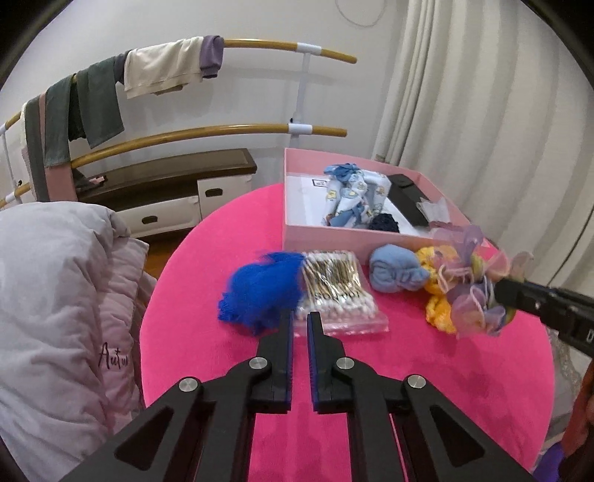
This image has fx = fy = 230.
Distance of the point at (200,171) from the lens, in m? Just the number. 1.265
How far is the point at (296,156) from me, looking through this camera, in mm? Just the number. 442
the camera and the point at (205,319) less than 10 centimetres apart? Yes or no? no
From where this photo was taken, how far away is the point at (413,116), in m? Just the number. 1.324
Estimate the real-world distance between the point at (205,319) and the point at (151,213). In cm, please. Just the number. 137.0
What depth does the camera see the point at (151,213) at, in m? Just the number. 1.262
